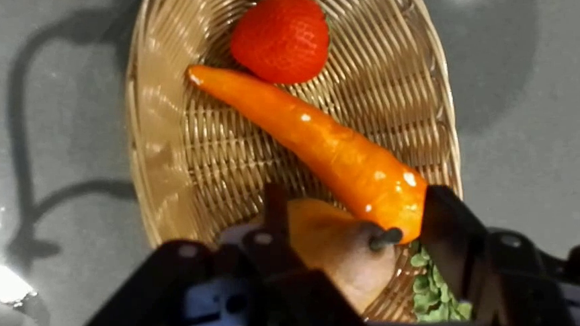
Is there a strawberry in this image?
Yes.
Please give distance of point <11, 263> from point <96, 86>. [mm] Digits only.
91
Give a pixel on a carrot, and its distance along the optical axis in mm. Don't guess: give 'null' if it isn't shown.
<320, 145>, 240 mm
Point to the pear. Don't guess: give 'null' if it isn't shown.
<344, 247>
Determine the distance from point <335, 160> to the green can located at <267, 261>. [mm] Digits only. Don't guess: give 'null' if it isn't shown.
null
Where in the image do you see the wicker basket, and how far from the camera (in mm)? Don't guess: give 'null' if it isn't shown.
<160, 149>, 215 mm
